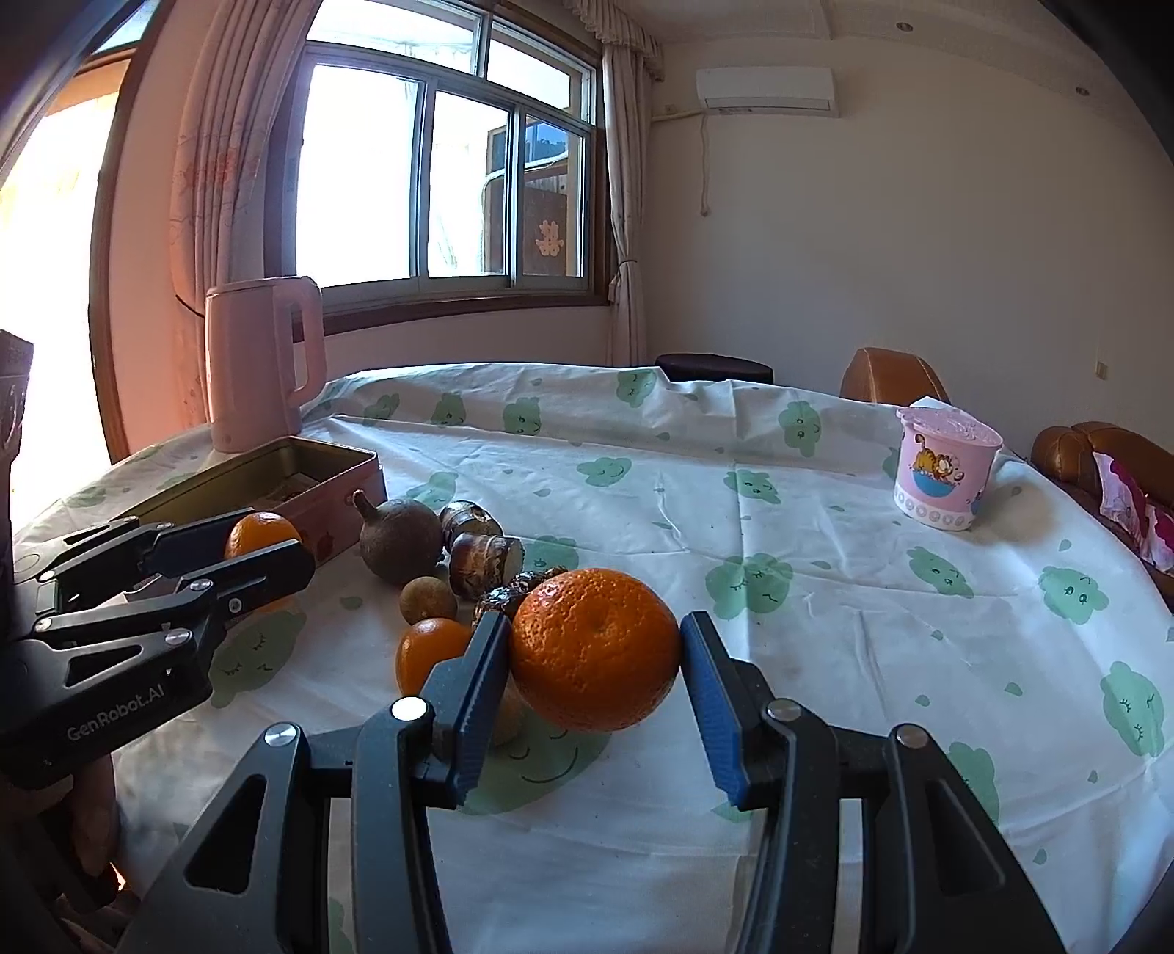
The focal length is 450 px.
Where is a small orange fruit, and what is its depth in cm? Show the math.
Position in the image: (596, 641)
Edges: (511, 649), (680, 649)
Size in the image = 680 − 511 = 169 px
Physical size ≈ 4.3 cm
Depth = focal length × physical size ÷ size in the image = 450 × 4.3 ÷ 169 = 11.4 cm
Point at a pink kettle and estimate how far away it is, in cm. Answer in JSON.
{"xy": [254, 395], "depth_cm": 42.9}
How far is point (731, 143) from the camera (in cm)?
183.8
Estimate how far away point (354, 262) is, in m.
1.191
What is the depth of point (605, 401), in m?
0.459
